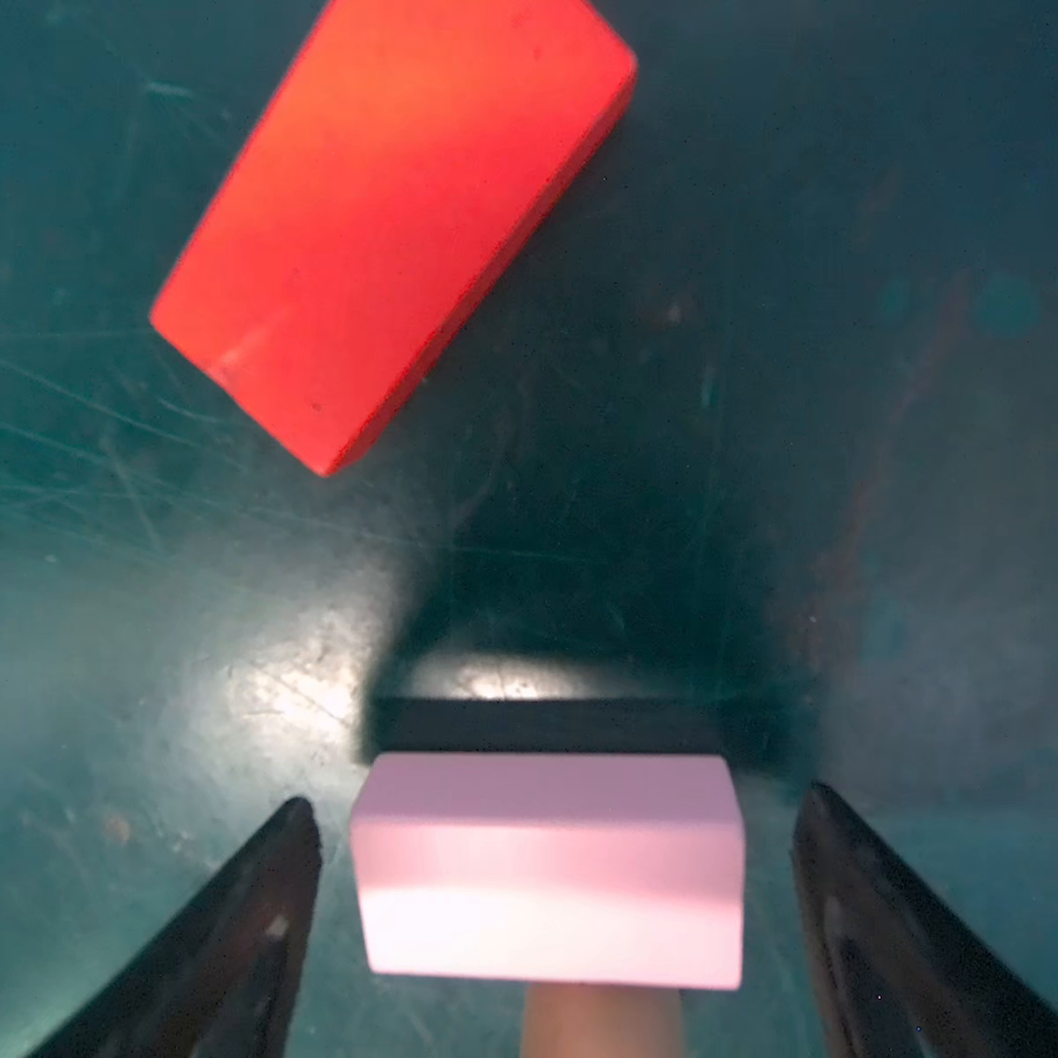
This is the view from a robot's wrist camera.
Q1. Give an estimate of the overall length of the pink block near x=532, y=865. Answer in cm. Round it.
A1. 6 cm

